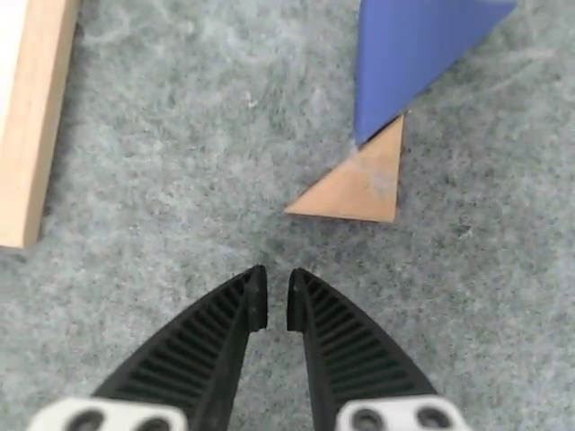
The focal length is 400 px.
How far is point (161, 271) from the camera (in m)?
0.132
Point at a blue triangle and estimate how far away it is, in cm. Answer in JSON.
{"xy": [411, 39], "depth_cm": 12.7}
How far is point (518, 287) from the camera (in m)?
0.147
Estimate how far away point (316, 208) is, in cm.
12.8
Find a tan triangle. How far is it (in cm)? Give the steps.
Position in the image: (358, 190)
Opposite edges: (343, 162), (390, 221)
Span in pixels = sqrt((390 - 343)^2 + (221 - 162)^2) = 75 px
True span: about 2.4 cm
Distance from the camera = focal length * true span / span in pixels = 400 * 2.4 / 75 = 12.8 cm
